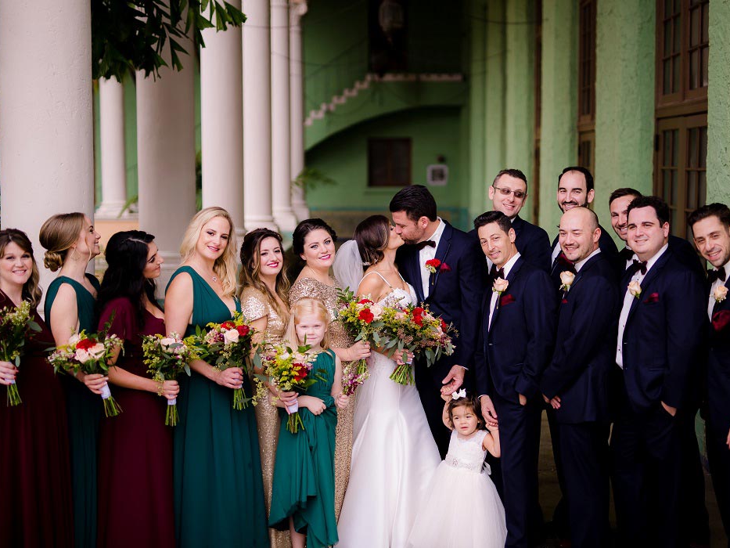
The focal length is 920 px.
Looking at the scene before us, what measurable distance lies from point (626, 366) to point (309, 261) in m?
1.88

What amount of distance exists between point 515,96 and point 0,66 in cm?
1439

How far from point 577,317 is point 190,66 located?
16.3 ft

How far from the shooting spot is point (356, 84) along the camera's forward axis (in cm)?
2722

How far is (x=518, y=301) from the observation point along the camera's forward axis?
5141 millimetres

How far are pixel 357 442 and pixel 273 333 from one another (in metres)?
0.89

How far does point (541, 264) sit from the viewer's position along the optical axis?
19.1 feet

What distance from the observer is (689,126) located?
786 centimetres

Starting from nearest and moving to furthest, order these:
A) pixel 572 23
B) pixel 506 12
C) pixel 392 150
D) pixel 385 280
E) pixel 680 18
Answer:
pixel 385 280, pixel 680 18, pixel 572 23, pixel 506 12, pixel 392 150

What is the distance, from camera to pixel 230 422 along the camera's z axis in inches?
192

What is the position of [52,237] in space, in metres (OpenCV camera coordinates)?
(-1.56, -0.18, 4.60)

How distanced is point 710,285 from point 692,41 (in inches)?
146

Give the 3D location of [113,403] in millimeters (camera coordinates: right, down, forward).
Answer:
(-1227, 633, 4489)

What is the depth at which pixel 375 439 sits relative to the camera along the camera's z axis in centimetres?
546

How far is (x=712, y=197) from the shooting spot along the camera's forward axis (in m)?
6.55

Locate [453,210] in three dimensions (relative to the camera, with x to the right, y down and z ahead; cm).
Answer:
(278, -198, 2882)

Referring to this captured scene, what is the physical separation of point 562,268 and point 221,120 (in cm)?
596

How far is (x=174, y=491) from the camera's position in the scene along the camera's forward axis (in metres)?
4.82

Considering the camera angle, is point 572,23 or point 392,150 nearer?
point 572,23

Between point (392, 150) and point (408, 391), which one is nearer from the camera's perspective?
point (408, 391)

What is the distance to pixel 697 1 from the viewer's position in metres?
7.72

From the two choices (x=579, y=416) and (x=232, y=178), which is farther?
(x=232, y=178)

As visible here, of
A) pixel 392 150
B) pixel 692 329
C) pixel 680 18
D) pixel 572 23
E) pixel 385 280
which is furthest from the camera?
pixel 392 150
